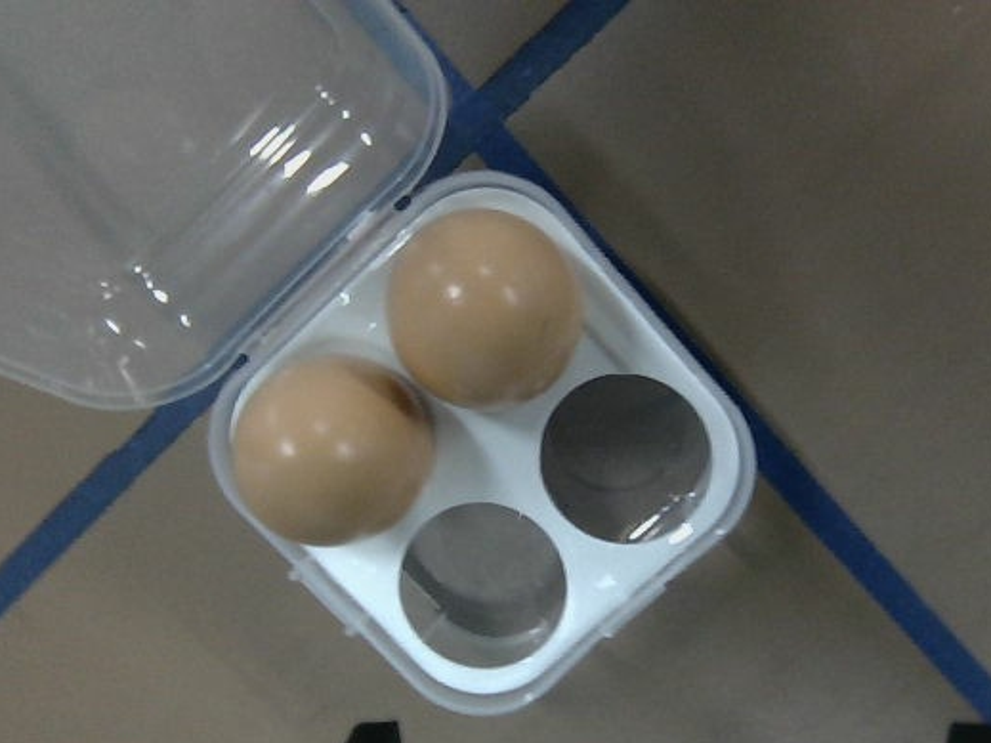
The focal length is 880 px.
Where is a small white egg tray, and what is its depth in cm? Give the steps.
Pixel: (487, 453)
Opposite edges: (333, 283), (625, 619)
Size in pixels = sqrt((625 - 333)^2 + (619 - 283)^2) = 445 px
Actual size: about 10.4 cm
Distance = focal length * actual size / size in pixels = 880 * 10.4 / 445 = 20.6 cm
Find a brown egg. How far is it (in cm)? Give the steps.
Pixel: (484, 295)
Opposite edges: (484, 211), (484, 407)
Size in pixels = 407 - 211 = 196 px
Actual size: about 4.0 cm
Distance = focal length * actual size / size in pixels = 880 * 4.0 / 196 = 18.0 cm
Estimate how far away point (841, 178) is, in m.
0.227
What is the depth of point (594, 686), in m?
0.254
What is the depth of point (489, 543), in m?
0.234
